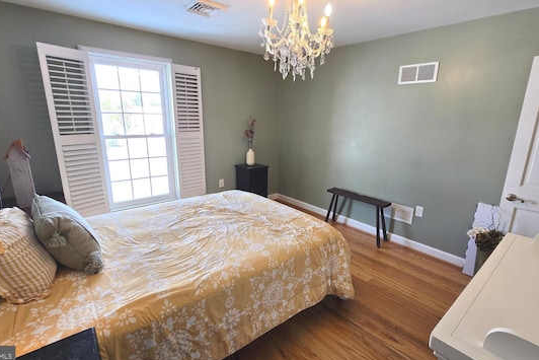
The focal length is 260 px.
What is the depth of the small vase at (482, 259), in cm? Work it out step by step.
Edges: (478, 249), (474, 275)
Physical size ≈ 23.0 cm
Apparent size = sqrt((478 - 474)^2 + (275 - 249)^2) = 26 px
Depth = focal length * physical size / apparent size = 260 * 23.0 / 26 = 230.0 cm
